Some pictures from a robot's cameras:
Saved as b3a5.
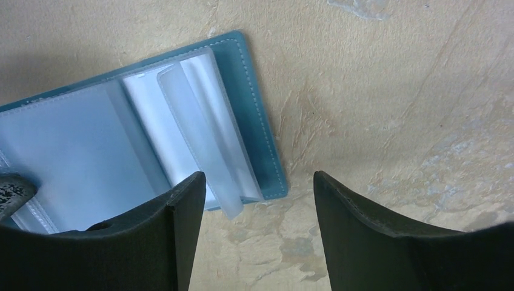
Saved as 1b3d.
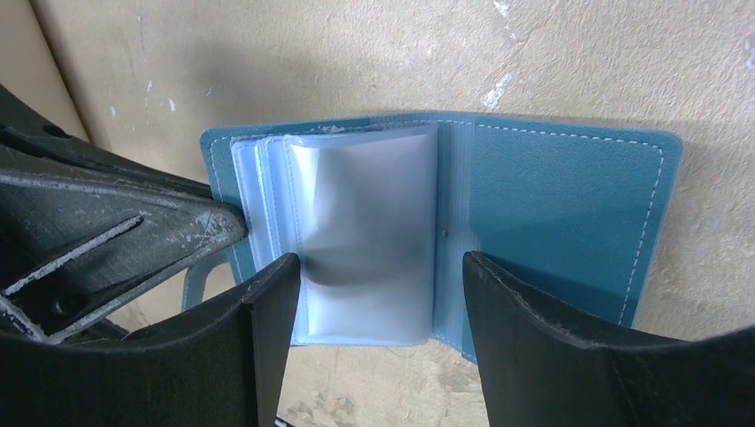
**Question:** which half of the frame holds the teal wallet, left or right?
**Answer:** right

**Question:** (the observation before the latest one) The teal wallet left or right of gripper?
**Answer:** left

